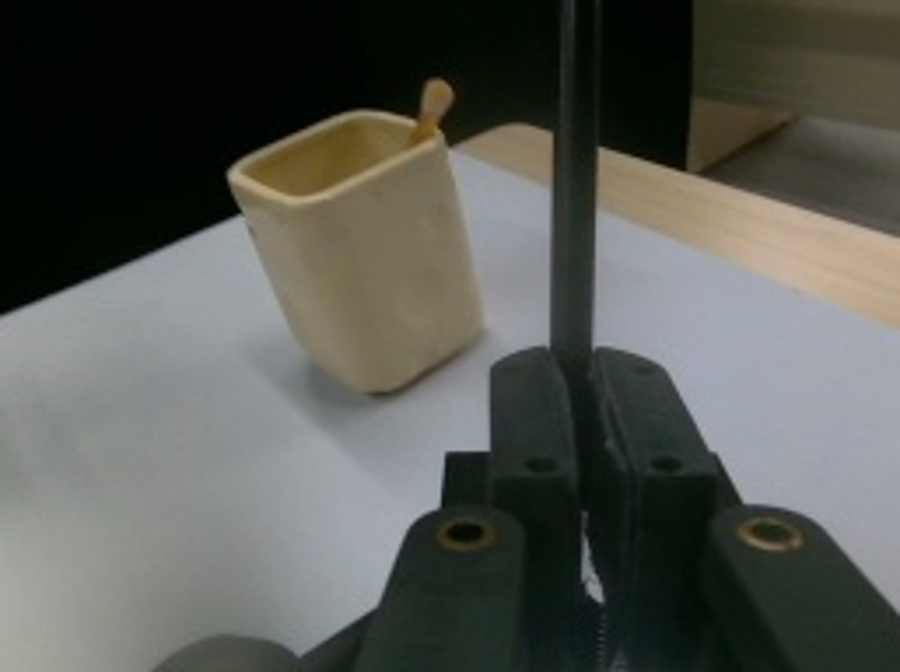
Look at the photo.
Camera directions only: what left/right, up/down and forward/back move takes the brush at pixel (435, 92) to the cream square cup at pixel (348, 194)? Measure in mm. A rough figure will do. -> Left: 34 millimeters, down: 46 millimeters, back: 14 millimeters
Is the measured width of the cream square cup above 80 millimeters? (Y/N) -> Y
